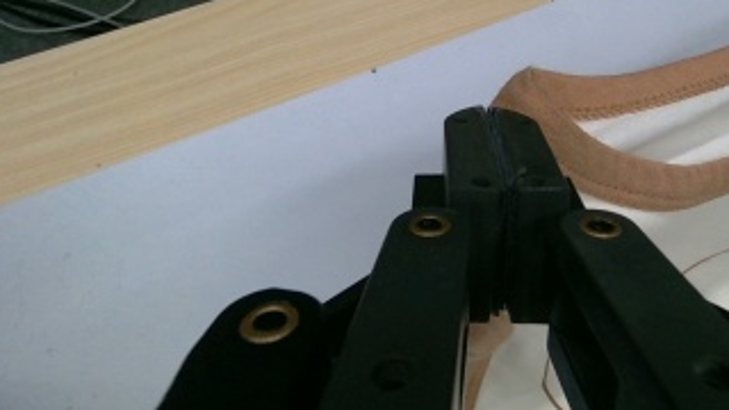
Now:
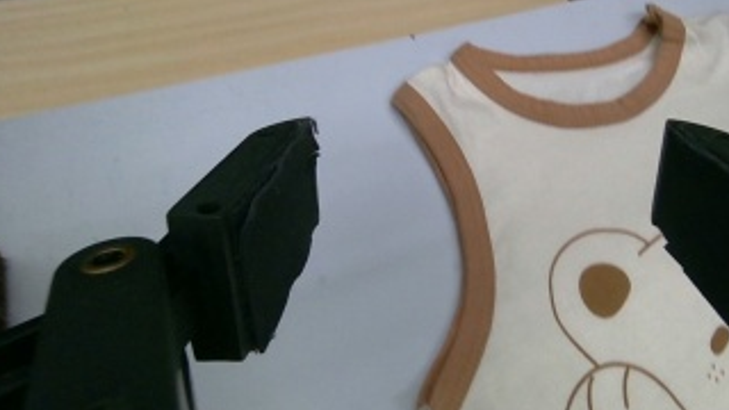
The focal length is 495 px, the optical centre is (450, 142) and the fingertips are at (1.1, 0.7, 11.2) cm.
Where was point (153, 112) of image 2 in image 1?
[103, 197]
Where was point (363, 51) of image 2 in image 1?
[319, 96]
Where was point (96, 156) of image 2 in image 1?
[46, 254]
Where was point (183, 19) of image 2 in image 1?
[138, 78]
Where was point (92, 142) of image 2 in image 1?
[41, 239]
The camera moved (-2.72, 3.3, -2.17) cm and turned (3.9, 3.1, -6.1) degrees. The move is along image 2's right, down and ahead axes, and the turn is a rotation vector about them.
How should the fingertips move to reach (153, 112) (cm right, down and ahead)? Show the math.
In image 1: (103, 197)
Lens distortion: small
Corrected for the turn = (103, 197) rotated by (-3.9, -3.1, 6.1) degrees = (53, 194)
Parallax in x = 53 − 153 = -100 px
Pixels from centre = 53 − 450 = -397 px
Depth = (focal length × move right − pixels from centre × move ahead) ÷ parallax = (495 × (-2.72) − (-397) × (-2.17)) ÷ (-100) = (-1346.4 − 861.49) ÷ (-100) = -2207.89 ÷ (-100) = 22.1 cm
Right of the camera = (x − centre x) × depth ÷ focal length = (153 − 450) × 22.1 ÷ 495 = -13.3 cm
Down from the camera = (y − centre y) × depth ÷ focal length = (112 − 142) × 22.1 ÷ 495 = -1.3 cm
From the fingertips = (right, down, depth) − fingertips = (-13.3, -1.3, 22.1) − (1.1, 0.7, 11.2) = (-14.4, -2.0, 10.9) cm
Would closing now pinch that exact spot? no
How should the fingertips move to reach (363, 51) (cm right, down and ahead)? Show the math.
In image 1: (319, 96)
Lens distortion: small
Corrected for the turn = (319, 96) rotated by (-3.9, -3.1, 6.1) degrees = (295, 114)
Parallax in x = 295 − 363 = -68 px
Pixels from centre = 295 − 450 = -155 px
Depth = (focal length × move right − pixels from centre × move ahead) ÷ parallax = (495 × (-2.72) − (-155) × (-2.17)) ÷ (-68) = (-1346.4 − 336.35) ÷ (-68) = -1682.75 ÷ (-68) = 24.7 cm
Right of the camera = (x − centre x) × depth ÷ focal length = (363 − 450) × 24.7 ÷ 495 = -4.3 cm
Down from the camera = (y − centre y) × depth ÷ focal length = (51 − 142) × 24.7 ÷ 495 = -4.5 cm
From the fingertips = (right, down, depth) − fingertips = (-4.3, -4.5, 24.7) − (1.1, 0.7, 11.2) = (-5.4, -5.2, 13.5) cm
Would closing now pinch that exact spot? no
